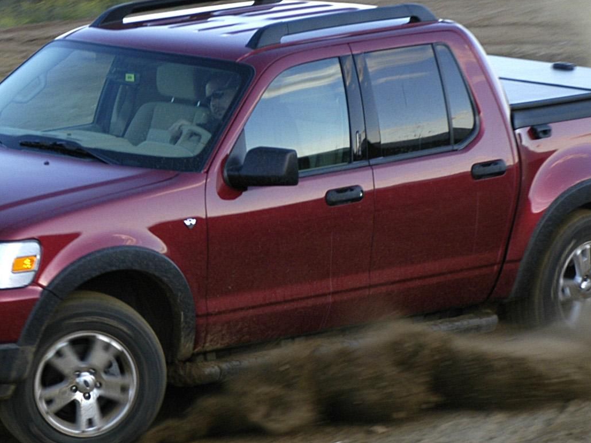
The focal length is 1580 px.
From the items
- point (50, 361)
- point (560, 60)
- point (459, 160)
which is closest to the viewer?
point (50, 361)

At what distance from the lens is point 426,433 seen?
23.2 feet

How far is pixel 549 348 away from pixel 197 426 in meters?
1.95

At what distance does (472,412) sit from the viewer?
7.39 metres

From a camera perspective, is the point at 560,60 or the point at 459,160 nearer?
the point at 459,160

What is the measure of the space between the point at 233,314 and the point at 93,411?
2.65ft

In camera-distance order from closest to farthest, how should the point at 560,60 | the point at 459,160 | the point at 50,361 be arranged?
1. the point at 50,361
2. the point at 459,160
3. the point at 560,60

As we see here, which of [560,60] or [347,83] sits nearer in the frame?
[347,83]

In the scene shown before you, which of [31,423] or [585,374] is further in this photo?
[585,374]

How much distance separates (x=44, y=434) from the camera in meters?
6.62

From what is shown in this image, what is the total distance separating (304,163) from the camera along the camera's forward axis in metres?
7.31

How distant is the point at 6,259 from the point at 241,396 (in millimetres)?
1506

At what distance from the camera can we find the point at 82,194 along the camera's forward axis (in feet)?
21.8

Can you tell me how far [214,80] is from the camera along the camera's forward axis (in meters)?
7.29

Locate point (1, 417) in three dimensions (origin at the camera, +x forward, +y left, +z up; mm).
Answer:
(6581, 1226, -817)

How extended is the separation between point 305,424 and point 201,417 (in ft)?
1.58

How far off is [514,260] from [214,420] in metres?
1.89

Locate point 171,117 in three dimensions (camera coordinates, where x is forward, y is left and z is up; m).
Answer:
(7.27, 0.57, 0.48)

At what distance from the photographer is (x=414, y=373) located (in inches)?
300

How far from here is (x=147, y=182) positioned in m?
6.83

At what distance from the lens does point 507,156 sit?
316 inches

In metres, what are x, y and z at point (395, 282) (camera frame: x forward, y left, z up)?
(7.64, -0.48, -0.29)

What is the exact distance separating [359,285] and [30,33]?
1893 centimetres
